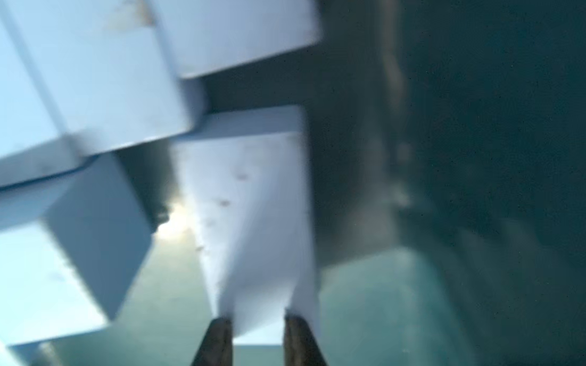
Operator: Tell me how far into the scene the surface at (79, 185) sits, measured from the camera. Report lengths in metres. Leave out the unit.
Robot: 0.077
Operator: distance camera the surface at (366, 115)
Report lengths in metres. Leave out the unit.
Robot: 0.087
Operator: How much greater is the camera distance to the surface at (357, 153) than to the surface at (58, 209) (metres)? Leave out the unit.
Robot: 0.022
